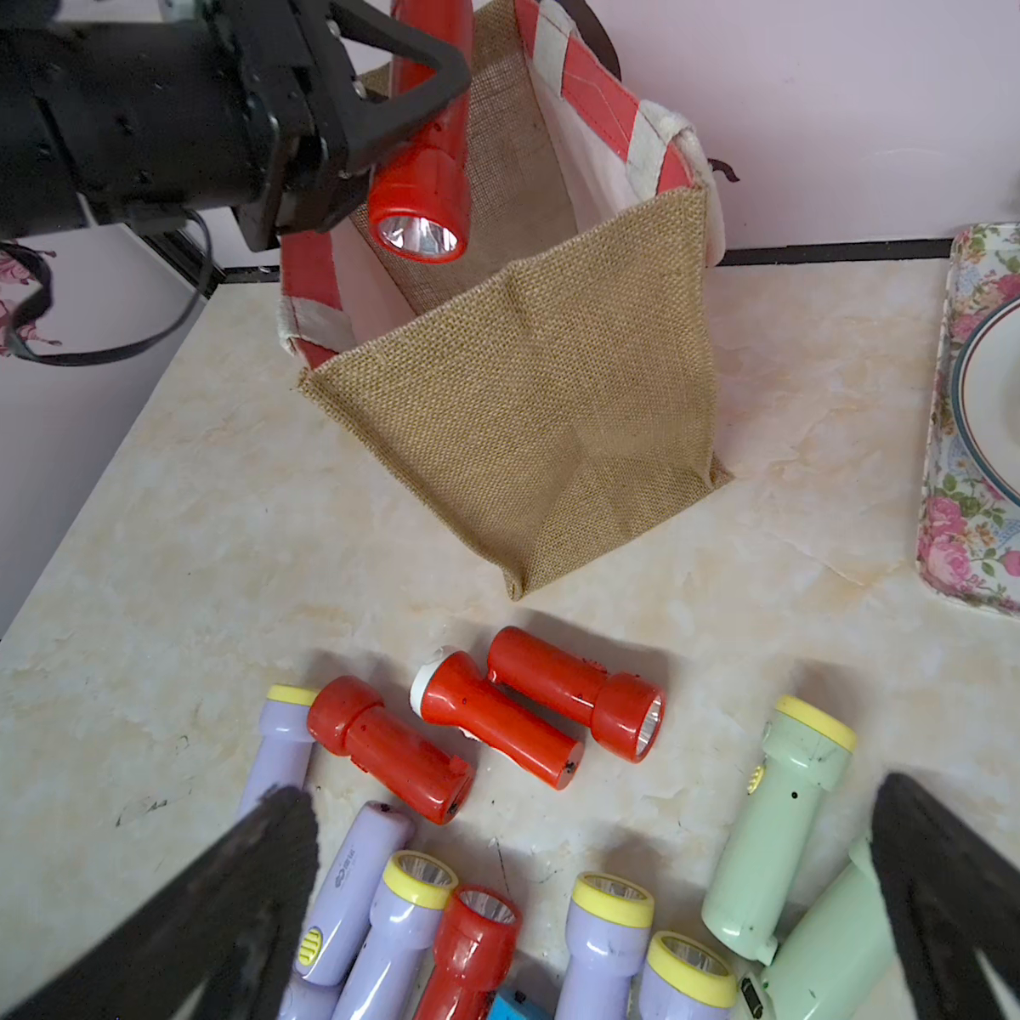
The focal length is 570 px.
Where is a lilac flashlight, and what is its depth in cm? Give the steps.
Pixel: (610, 908)
Endpoints: (568, 944), (643, 959)
Apparent span = √((643 - 568)² + (959 - 944)²) = 76 px
True span ≈ 4.0 cm
Depth = focal length × true span / apparent span = 570 × 4.0 / 76 = 30.0 cm
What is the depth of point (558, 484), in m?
0.371
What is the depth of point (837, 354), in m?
0.462
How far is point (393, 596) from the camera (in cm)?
47.7
